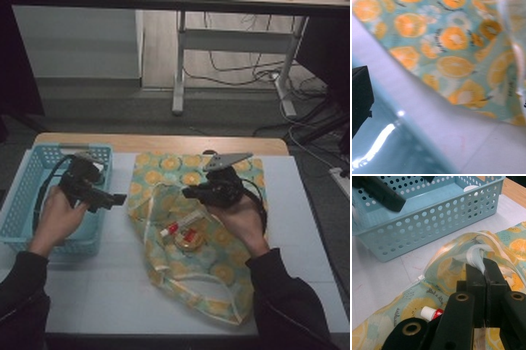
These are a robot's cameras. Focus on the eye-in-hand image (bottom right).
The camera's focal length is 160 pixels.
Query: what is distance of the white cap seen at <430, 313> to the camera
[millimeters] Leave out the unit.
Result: 190
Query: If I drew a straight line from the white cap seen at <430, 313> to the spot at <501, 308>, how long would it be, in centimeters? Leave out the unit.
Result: 13.0
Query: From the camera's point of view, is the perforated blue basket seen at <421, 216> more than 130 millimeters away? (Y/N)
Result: Y.
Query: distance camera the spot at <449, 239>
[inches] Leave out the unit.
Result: 12.7
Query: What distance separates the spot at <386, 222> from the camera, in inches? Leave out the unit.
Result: 10.0
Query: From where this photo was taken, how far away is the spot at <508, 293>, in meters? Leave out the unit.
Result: 0.070
